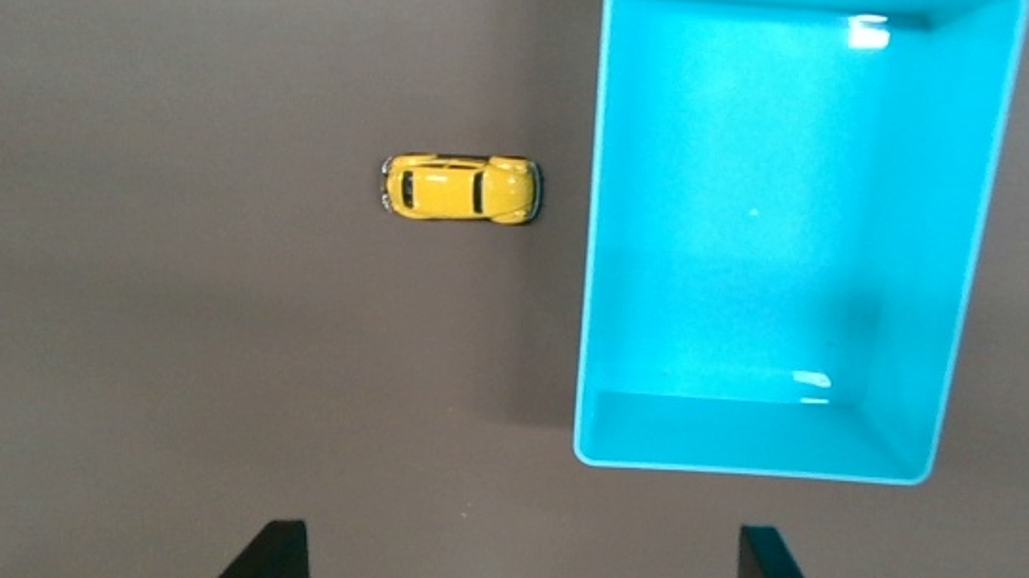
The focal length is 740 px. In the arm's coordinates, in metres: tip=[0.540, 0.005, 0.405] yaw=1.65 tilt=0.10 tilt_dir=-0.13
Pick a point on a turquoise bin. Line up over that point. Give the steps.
Turquoise bin: pixel (799, 118)
Going straight down, the gripper lands at: (570, 241)
Offset right in the image ≈ 0.166 m
Offset up in the image ≈ 0.090 m
Image right, in the arm's axes = (cos(yaw), sin(yaw)) = (cos(1.65), sin(1.65)) = (-0.079, 0.997)
Image up, in the arm's axes = (-sin(yaw), cos(yaw)) = (-0.997, -0.079)
Move = offset right × image right + offset up × image up = 0.166 × (-0.079, 0.997) + 0.090 × (-0.997, -0.079) = (-0.103, 0.158) m
Target = tip + move = (0.540, 0.005) + (-0.103, 0.158) = (0.437, 0.163) m
Distance to move = √((-0.103)² + 0.158²) = 0.189 m
Already lined up (within 0.02 m)? 0.189 ≥ 0.02, so no
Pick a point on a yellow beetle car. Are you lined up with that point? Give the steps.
Yellow beetle car: pixel (463, 187)
Going straight down, the gripper lands at: (570, 241)
Offset right in the image ≈ -0.073 m
Offset up in the image ≈ 0.045 m
Image right, in the arm's axes = (cos(yaw), sin(yaw)) = (cos(1.65), sin(1.65)) = (-0.079, 0.997)
Image up, in the arm's axes = (-sin(yaw), cos(yaw)) = (-0.997, -0.079)
Move = offset right × image right + offset up × image up = -0.073 × (-0.079, 0.997) + 0.045 × (-0.997, -0.079) = (-0.039, -0.076) m
Target = tip + move = (0.540, 0.005) + (-0.039, -0.076) = (0.501, -0.071) m
Distance to move = √((-0.039)² + (-0.076)²) = 0.085 m
Lined up (within 0.02 m)? 0.085 ≥ 0.02, so no
